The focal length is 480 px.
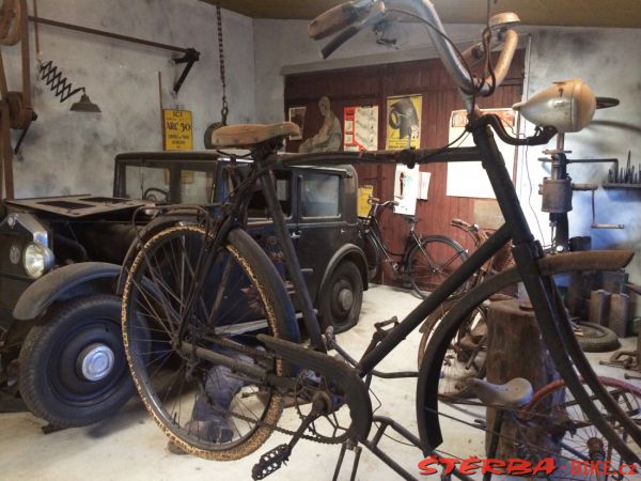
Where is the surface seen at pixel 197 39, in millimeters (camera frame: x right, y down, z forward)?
(-1425, -2326, 5539)

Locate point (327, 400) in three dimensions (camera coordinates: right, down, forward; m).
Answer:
(0.02, 0.48, 1.45)

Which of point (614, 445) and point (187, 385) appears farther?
point (187, 385)

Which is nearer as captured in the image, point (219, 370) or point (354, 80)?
point (219, 370)

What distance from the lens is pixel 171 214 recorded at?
1867 mm

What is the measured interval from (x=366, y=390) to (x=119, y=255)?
2.03 metres

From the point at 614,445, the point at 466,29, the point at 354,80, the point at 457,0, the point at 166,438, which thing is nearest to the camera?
the point at 614,445

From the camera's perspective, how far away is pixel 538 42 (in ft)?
14.0

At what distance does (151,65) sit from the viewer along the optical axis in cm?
509

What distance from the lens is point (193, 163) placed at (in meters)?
2.96

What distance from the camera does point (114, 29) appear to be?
4719 mm

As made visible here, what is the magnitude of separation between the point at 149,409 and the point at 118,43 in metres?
4.09

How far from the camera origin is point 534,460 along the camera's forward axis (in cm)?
181

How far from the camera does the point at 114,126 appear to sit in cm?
480

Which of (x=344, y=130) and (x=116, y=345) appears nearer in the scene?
(x=116, y=345)

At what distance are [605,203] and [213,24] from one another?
464 cm

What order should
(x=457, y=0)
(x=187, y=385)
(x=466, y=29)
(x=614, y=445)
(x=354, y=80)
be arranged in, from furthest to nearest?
(x=354, y=80), (x=466, y=29), (x=457, y=0), (x=187, y=385), (x=614, y=445)

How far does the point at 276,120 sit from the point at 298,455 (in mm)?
4932

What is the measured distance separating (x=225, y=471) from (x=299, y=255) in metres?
1.69

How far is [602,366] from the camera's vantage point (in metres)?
3.13

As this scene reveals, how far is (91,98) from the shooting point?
4594 millimetres

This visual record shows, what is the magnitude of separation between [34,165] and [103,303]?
8.35ft

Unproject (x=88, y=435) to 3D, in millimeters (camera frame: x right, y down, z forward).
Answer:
(-1128, 947, 2328)
